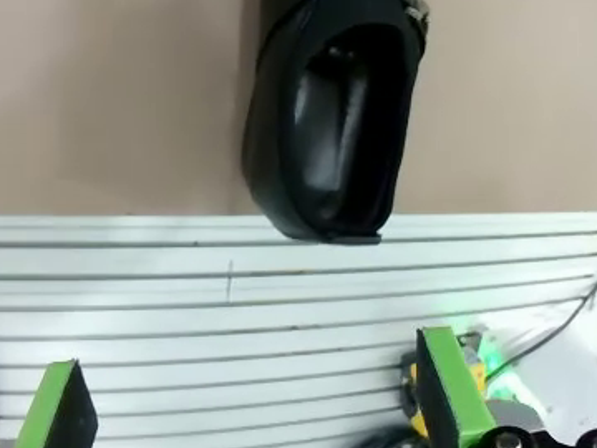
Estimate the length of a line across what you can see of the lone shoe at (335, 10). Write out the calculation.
Real size ≈ 8.0 cm
Opposite edges: (258, 8), (426, 13)
Apparent size = √((426 - 258)² + (13 - 8)²) = 168 px
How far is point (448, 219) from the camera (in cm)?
57.5
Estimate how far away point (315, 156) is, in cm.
27.5
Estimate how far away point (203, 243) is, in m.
0.513
